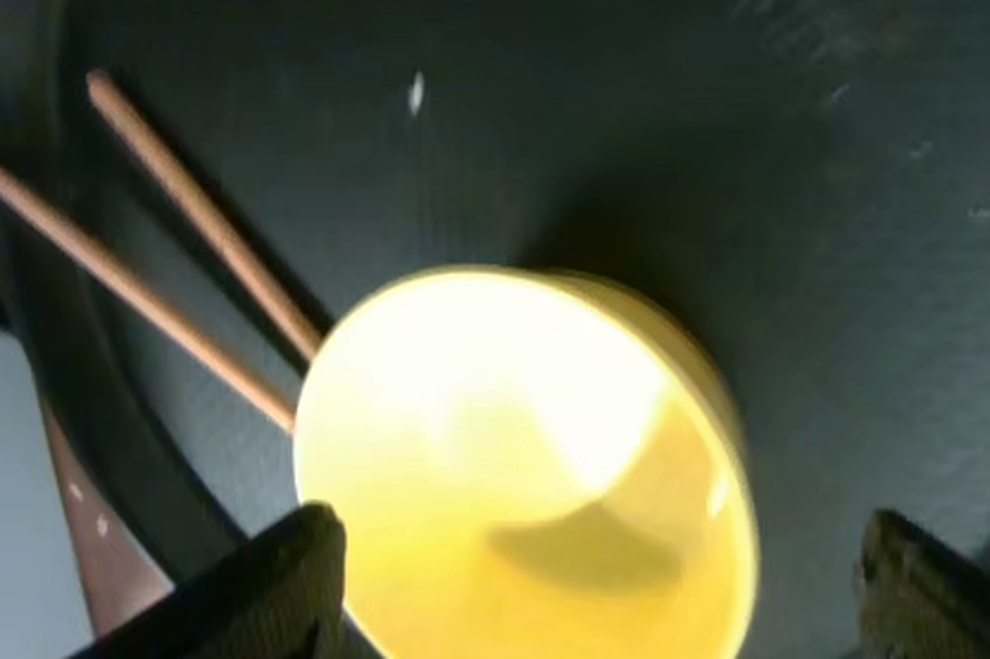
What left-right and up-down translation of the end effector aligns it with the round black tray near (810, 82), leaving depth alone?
right: 49 millimetres, then up: 35 millimetres
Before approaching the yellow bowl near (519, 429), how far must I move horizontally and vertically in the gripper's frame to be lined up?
left: 22 millimetres, then down: 65 millimetres
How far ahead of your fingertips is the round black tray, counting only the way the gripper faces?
around 107 millimetres
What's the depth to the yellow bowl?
around 222 millimetres
